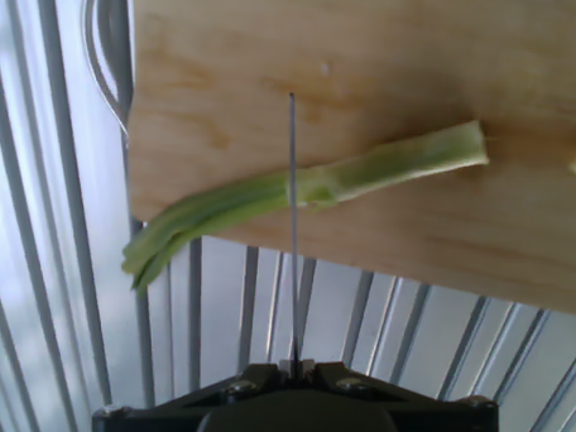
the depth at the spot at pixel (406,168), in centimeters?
30.3
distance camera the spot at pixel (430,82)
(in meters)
0.290
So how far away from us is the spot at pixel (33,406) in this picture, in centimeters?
52.9
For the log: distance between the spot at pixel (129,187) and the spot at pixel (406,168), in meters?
0.174
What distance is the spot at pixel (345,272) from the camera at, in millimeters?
376
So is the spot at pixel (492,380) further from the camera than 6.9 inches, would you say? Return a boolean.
true
